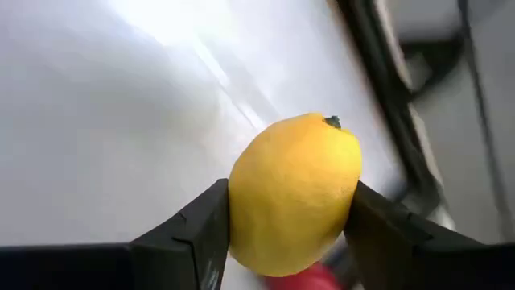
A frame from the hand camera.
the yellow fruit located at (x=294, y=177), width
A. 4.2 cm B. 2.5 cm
A. 4.2 cm
